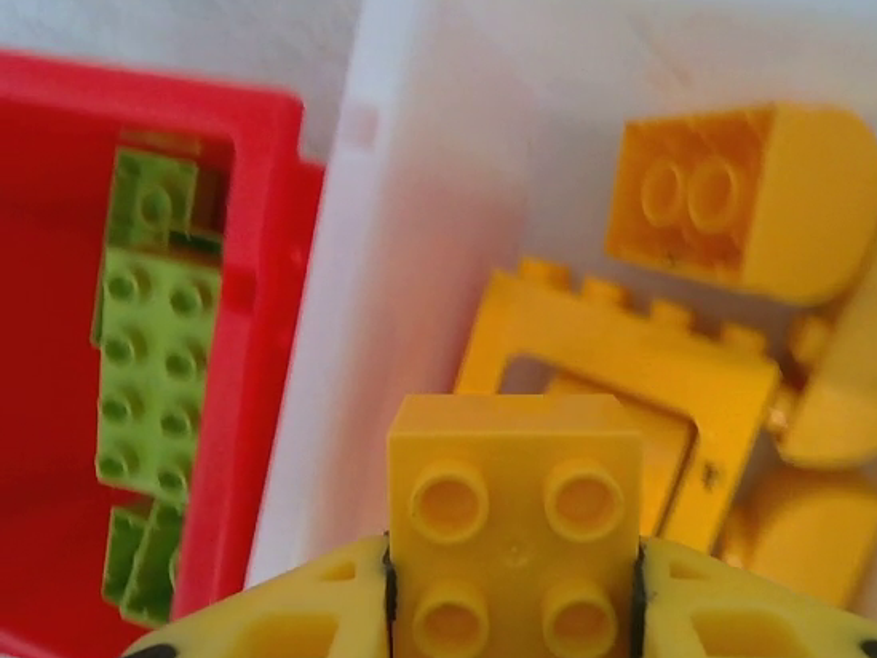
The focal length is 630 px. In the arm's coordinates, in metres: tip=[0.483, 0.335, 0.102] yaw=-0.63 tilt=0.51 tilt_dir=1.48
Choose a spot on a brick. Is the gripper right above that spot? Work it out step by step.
Brick: at (515, 545)
Spot straight below the gripper: (513, 575)
Offset right in the picture: about 0.004 m
Offset up in the picture: about 0.010 m
Picture right, in the arm's axes = (cos(yaw), sin(yaw)) = (cos(-0.63), sin(-0.63)) = (0.808, -0.589)
Picture up, in the arm's axes = (-sin(yaw), cos(yaw)) = (0.589, 0.808)
Move = offset right * picture right + offset up * picture up = 0.004 * (0.808, -0.589) + 0.010 * (0.589, 0.808) = (0.009, 0.006) m
Goal = tip + move = (0.483, 0.335) + (0.009, 0.006) = (0.492, 0.341) m
Length of the move = sqrt(0.009^2 + 0.006^2) = 0.011 m
Lined up (within 0.02 m)? 0.011 < 0.02, so yes
